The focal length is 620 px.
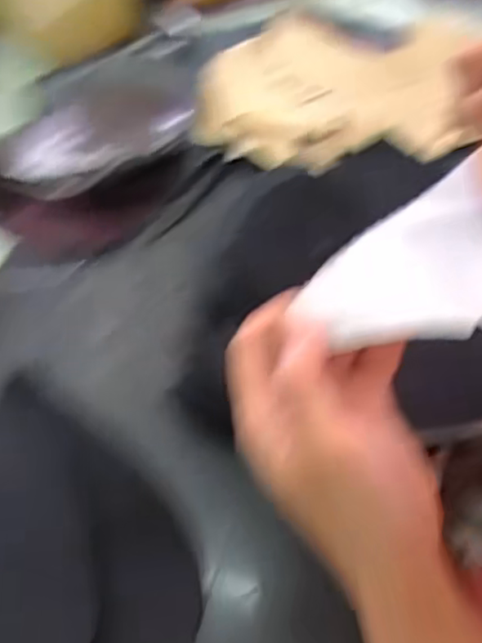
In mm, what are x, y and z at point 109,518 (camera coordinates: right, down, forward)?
(-79, 117, 387)

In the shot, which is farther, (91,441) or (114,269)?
(114,269)

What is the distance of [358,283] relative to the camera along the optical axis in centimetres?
25.1

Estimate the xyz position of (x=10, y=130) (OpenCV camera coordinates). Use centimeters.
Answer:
(-20.1, -16.6, 52.8)

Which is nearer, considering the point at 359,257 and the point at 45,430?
the point at 359,257

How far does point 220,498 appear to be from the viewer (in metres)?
0.39

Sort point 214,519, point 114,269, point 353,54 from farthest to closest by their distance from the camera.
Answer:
point 353,54
point 114,269
point 214,519

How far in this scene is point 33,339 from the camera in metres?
0.44

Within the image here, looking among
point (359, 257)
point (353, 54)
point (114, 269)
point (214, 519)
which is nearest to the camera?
point (359, 257)

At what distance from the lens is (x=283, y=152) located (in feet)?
1.64

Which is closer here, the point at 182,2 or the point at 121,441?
the point at 121,441

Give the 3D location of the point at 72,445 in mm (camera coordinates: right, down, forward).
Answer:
(-107, 78, 402)

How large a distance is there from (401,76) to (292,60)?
9.8cm

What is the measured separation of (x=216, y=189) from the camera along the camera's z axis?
48.6 centimetres

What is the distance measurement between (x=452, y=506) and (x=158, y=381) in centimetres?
21.0

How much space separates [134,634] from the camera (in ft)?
1.18

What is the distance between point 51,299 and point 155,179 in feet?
0.41

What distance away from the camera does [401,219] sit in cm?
26.9

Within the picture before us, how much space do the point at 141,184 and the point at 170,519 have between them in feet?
0.82

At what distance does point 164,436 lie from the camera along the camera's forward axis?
0.40 metres

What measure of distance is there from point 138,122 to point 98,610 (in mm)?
354

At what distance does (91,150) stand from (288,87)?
180 millimetres

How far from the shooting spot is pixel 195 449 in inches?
15.69
